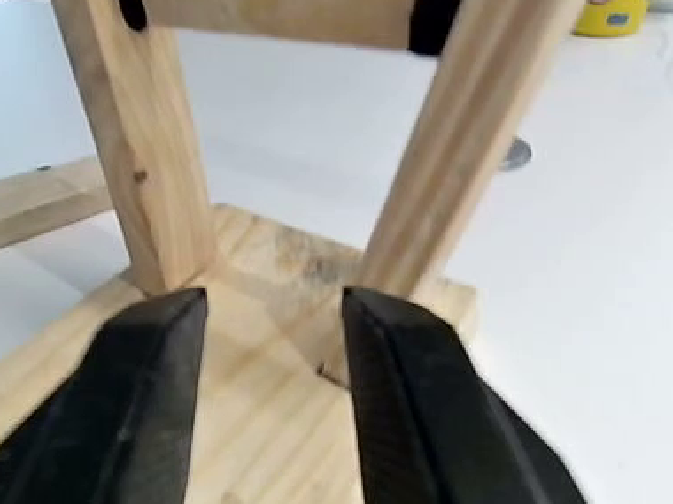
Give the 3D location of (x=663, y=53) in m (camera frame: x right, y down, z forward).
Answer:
(0.264, -0.161, 0.499)

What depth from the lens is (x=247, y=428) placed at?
0.16 meters

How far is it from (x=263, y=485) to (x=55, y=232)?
8.28 inches

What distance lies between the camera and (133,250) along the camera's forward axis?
20.5 cm

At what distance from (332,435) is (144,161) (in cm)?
11.2

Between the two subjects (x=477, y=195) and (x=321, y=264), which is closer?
(x=477, y=195)

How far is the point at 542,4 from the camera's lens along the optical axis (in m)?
0.11

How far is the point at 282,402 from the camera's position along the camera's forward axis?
0.17m

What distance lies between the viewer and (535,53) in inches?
4.43

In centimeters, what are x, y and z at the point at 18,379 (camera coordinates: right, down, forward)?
(-11.3, 4.5, 17.5)

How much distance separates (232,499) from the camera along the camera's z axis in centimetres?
14.3

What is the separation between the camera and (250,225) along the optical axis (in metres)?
0.25

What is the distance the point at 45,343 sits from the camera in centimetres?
18.9

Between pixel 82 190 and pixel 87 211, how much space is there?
13 millimetres

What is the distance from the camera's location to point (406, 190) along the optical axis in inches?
5.22

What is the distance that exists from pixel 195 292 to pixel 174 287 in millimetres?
120

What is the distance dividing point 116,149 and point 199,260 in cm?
6.1

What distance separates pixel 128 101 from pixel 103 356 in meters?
0.13

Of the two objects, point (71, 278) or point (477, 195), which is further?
point (71, 278)

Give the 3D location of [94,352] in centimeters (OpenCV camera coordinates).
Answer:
(-3.3, 1.4, 6.9)
